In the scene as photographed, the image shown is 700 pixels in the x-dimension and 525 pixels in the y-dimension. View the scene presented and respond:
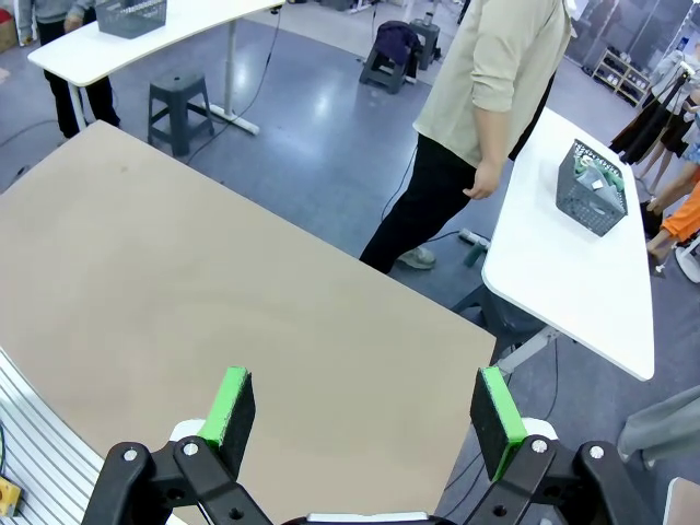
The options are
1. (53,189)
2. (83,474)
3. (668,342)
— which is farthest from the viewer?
(668,342)

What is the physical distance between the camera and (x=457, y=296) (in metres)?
1.97

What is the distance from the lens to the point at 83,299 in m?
0.64

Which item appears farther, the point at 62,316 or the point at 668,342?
the point at 668,342

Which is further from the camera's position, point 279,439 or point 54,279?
point 54,279

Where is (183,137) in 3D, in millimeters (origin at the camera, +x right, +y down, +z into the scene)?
(-970, -768, 2054)

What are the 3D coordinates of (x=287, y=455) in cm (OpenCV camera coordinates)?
(-10.3, 29.6, 58.2)

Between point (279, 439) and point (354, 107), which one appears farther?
point (354, 107)

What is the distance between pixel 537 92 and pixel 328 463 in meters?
1.05

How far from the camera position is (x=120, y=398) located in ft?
1.85

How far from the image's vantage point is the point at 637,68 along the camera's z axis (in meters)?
4.64

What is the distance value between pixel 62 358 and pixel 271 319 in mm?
406

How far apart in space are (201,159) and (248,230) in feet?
5.23

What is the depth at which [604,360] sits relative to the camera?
6.358 ft

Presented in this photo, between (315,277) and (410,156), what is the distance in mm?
1984

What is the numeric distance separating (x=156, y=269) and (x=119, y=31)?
1.25 meters

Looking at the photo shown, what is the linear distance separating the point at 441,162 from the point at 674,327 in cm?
253.2

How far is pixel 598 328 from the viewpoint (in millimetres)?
888

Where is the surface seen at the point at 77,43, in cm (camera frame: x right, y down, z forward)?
(-115.9, -96.1, 117.8)

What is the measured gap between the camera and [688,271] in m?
2.68

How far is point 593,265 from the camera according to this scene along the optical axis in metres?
1.02

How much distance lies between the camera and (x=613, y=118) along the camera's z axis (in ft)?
13.97

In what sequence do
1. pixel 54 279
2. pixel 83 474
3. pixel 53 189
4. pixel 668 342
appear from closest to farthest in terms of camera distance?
pixel 83 474 < pixel 54 279 < pixel 53 189 < pixel 668 342
